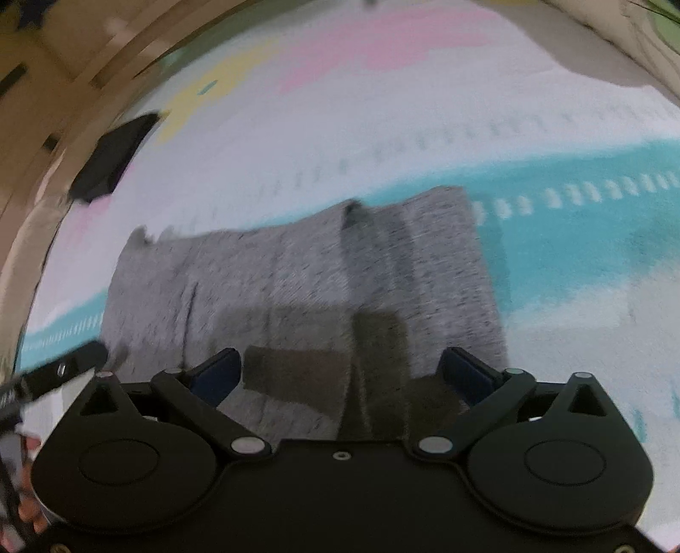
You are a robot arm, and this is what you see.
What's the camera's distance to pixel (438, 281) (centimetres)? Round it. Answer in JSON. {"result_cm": 14}
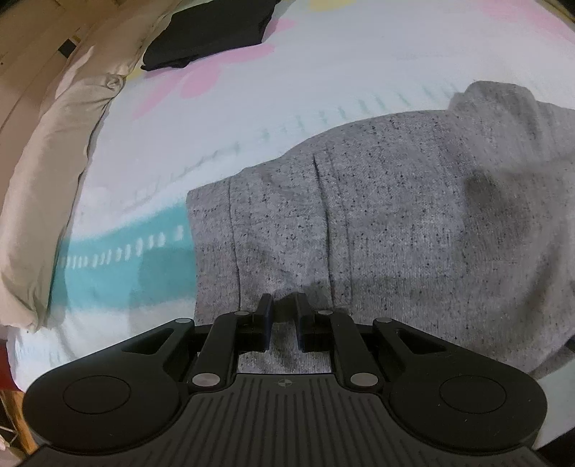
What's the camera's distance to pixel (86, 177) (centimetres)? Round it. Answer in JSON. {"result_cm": 35}
